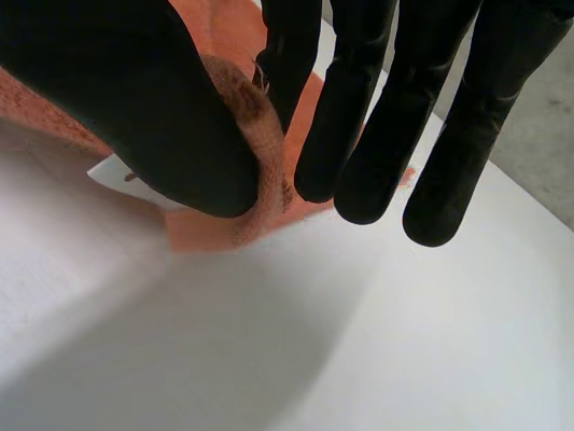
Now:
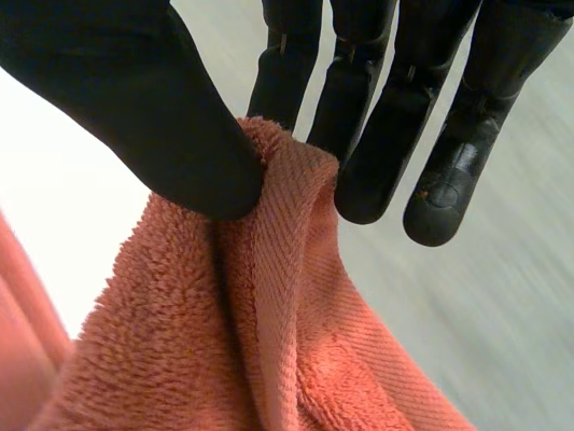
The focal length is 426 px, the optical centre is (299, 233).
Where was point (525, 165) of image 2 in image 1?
out of view
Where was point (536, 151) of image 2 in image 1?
out of view
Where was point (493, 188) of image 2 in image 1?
out of view
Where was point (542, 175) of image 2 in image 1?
out of view
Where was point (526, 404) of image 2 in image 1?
out of view
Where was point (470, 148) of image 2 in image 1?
moved
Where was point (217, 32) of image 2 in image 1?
out of view
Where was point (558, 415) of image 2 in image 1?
out of view
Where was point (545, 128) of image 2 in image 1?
out of view
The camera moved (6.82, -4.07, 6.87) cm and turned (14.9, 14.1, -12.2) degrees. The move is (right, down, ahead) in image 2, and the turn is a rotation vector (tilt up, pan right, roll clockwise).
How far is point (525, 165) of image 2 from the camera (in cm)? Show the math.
In image 1: out of view, so can't triangulate
Depth by eye ≈ 50.7 cm
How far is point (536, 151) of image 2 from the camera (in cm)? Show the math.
In image 1: out of view, so can't triangulate
Depth by eye ≈ 50.2 cm
